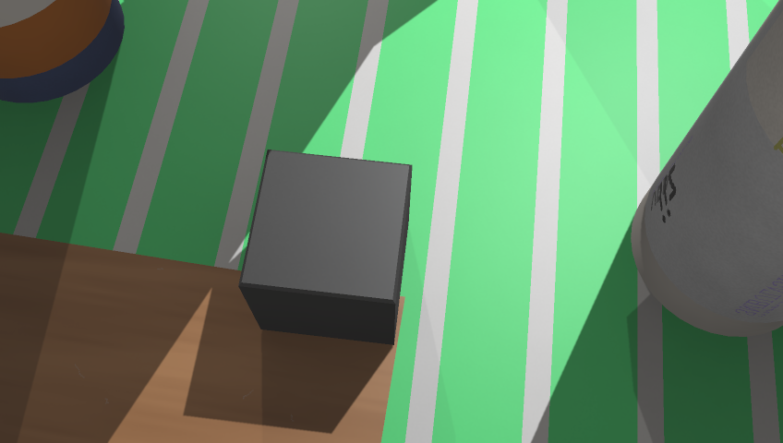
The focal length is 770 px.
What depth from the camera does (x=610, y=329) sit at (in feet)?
0.780

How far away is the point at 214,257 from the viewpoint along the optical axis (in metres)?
0.247

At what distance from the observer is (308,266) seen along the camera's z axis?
20.1cm

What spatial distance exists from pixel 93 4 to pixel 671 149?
20.2cm

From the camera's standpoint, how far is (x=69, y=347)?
0.768 feet

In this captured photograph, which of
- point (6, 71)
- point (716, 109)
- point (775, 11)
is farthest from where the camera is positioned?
point (6, 71)

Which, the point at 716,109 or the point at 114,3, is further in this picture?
the point at 114,3

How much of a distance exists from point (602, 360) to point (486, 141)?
0.272ft

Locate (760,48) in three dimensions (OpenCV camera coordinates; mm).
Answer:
(79, -37, 165)

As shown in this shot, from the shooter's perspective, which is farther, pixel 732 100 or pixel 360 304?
pixel 360 304

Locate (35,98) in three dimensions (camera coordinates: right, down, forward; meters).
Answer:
(-0.125, -0.043, 0.269)

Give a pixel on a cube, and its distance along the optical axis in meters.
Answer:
(328, 246), 0.204 meters

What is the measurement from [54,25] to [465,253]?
15.1cm

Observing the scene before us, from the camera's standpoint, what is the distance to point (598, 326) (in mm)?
238

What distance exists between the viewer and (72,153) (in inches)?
10.33

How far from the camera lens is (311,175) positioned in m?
0.213

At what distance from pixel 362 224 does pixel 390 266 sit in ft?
0.046

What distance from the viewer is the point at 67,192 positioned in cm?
25.6
